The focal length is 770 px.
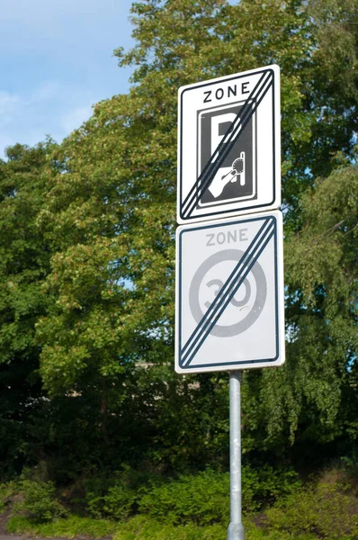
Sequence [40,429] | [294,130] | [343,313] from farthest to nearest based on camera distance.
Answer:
1. [40,429]
2. [294,130]
3. [343,313]

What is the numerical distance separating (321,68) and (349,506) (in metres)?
11.1

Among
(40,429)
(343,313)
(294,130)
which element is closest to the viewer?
(343,313)

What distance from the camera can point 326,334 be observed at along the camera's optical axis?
51.1 feet

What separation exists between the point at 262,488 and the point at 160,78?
9.87m

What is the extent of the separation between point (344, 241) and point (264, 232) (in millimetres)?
12806

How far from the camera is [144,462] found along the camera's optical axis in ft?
66.0

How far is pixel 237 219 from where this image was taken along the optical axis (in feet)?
10.8

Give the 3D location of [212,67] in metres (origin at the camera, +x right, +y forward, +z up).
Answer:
(0.82, 18.64, 4.90)

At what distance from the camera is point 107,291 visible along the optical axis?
17.5 m

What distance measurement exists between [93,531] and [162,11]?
13.0m

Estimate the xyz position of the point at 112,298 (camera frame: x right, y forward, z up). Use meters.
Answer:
(-1.54, 17.92, -0.66)

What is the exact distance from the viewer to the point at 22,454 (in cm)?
2292

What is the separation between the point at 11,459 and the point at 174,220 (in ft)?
32.3

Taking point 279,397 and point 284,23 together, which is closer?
point 279,397

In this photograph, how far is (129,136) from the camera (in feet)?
62.3

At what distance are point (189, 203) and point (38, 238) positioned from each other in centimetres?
1901

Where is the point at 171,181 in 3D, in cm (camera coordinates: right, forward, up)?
(-18, 1825, 211)

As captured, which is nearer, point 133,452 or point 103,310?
point 103,310

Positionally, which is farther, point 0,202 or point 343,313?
point 0,202

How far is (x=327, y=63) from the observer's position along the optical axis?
775 inches

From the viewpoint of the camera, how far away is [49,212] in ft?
63.7

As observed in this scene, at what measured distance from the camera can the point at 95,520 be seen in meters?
17.3
